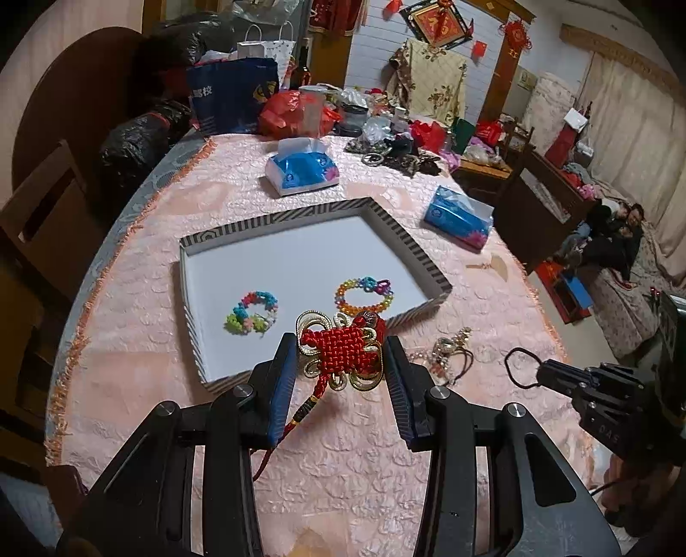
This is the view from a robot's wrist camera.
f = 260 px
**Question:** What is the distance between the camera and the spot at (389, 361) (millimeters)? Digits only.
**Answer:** 106

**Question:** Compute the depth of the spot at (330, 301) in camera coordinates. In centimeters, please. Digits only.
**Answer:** 34.3

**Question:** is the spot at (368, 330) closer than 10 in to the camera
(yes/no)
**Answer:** yes

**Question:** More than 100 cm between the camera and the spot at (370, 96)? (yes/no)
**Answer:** yes

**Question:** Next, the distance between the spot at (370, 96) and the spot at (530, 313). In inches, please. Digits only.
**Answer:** 106.3

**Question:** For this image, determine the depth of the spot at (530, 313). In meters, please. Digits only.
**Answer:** 0.383

